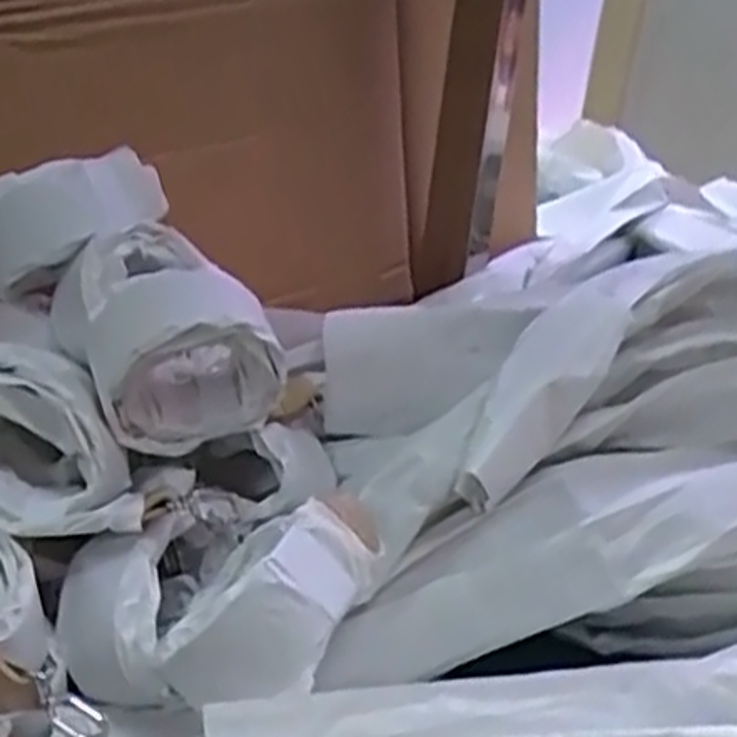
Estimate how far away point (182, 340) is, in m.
0.534
